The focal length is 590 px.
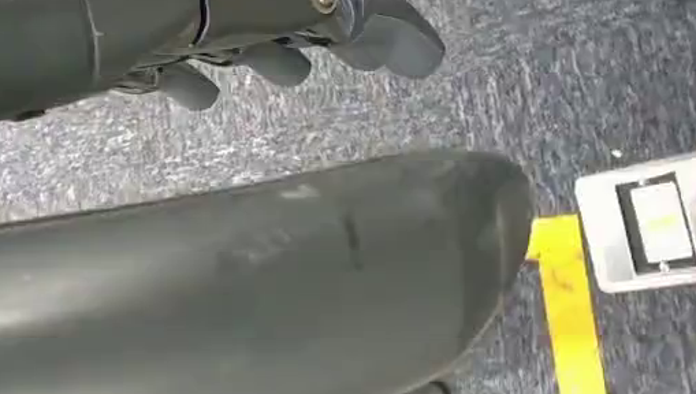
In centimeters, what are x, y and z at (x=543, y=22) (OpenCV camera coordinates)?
(20.4, -18.5, 65.5)

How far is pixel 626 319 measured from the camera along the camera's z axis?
0.607 meters

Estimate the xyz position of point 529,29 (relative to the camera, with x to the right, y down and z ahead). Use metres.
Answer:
(0.191, -0.180, 0.660)

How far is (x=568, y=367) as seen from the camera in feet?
2.047

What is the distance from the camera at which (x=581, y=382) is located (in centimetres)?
61.8

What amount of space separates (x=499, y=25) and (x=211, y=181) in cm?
42.2

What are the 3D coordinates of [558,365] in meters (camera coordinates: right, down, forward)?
(0.213, 0.175, 0.628)

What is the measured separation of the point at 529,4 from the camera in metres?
0.661

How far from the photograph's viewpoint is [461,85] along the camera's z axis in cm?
68.5

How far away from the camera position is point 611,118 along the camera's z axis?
0.624 m

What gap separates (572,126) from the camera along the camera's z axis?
2.091 ft

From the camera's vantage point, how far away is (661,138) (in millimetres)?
607

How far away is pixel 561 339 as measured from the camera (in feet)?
2.059
